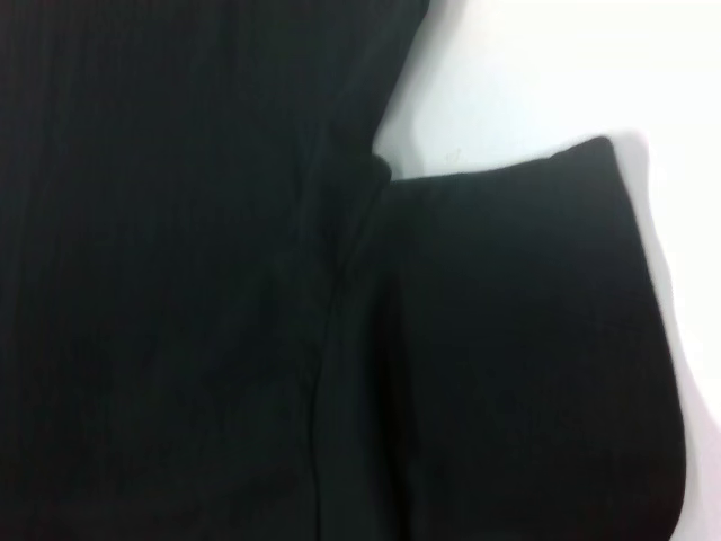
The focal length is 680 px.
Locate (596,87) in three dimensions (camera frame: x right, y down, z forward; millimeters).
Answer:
(80, -64, 239)

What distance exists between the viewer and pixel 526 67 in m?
0.254

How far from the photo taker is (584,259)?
236mm

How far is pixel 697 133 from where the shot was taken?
8.69 inches

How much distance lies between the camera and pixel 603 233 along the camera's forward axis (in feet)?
0.768

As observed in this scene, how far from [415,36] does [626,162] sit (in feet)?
0.342

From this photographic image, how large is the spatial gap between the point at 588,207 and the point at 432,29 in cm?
10.0

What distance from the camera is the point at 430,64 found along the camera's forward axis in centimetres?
27.5

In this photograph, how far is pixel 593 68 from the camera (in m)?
0.241

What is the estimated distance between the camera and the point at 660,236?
0.223 meters

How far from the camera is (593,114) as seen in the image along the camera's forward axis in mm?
238

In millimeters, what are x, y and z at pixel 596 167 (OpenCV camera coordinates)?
(79, -36, 237)

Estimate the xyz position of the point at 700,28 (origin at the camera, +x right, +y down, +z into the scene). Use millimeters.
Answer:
(110, -80, 227)

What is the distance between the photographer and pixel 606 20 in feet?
0.795

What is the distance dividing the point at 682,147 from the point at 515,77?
0.066 meters

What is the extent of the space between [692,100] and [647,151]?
0.068 feet

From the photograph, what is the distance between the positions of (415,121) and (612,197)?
3.30 inches

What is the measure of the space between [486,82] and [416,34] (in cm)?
4.2
